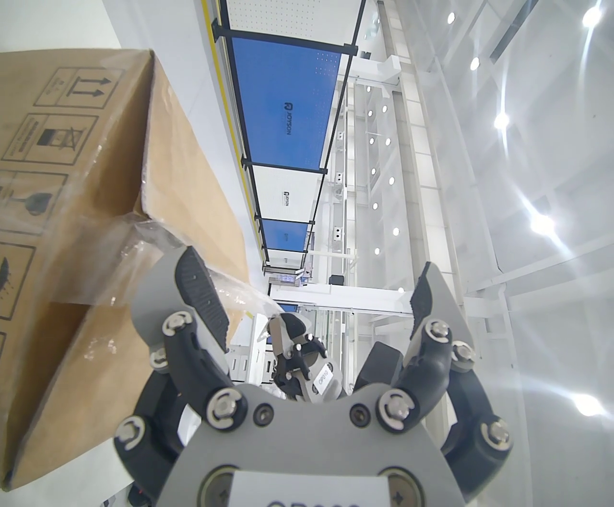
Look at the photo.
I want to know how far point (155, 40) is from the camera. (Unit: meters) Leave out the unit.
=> 1.11
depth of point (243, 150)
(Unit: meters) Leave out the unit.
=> 2.93
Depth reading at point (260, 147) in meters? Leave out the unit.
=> 2.86
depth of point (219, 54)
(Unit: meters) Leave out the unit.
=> 1.91
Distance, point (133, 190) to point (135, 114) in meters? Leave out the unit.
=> 0.05
